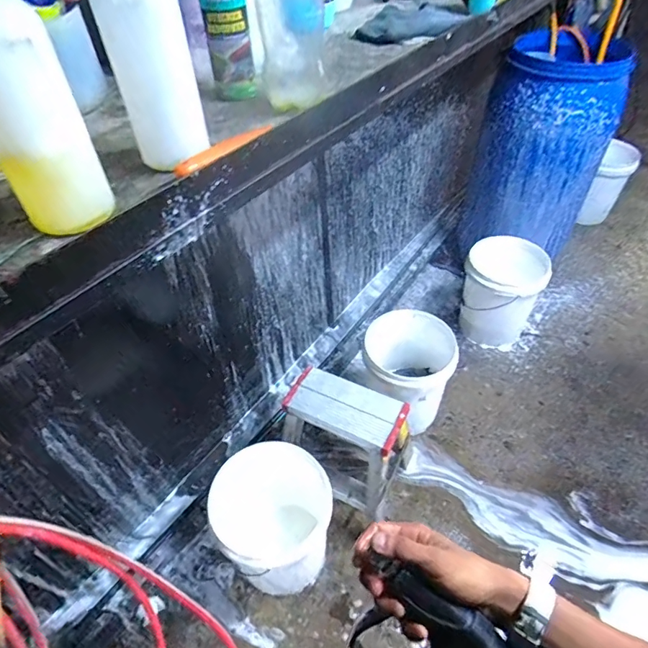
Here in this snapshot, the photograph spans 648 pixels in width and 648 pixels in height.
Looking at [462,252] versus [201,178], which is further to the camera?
[462,252]

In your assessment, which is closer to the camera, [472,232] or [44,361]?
[44,361]

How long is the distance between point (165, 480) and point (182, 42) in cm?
120.0

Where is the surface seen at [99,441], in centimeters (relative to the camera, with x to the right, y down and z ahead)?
(-55.3, 29.0, 112.1)

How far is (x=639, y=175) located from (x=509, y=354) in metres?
1.290

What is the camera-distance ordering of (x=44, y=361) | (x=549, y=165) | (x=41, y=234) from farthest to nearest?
(x=549, y=165) → (x=44, y=361) → (x=41, y=234)

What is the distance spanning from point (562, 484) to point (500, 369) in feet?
1.513

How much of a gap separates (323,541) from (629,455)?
1053mm

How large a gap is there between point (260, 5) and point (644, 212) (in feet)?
8.033

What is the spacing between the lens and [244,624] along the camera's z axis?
1233 mm

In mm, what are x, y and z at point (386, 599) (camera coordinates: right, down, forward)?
(55, 241, 398)

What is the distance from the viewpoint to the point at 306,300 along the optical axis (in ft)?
5.514

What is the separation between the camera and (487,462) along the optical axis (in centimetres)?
153.0

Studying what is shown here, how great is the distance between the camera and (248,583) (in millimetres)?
1292

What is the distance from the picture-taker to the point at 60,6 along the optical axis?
2.024 ft

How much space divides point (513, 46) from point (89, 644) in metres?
2.146

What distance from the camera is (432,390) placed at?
1405mm

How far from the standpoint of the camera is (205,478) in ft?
4.741

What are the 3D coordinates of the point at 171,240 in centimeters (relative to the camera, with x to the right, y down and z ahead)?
(-16.8, -9.3, 50.1)

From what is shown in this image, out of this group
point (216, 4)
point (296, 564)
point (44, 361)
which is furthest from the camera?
point (296, 564)

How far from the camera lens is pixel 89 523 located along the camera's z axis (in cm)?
118.5

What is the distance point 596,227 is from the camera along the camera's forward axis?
7.681ft

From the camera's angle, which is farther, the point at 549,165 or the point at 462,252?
the point at 462,252
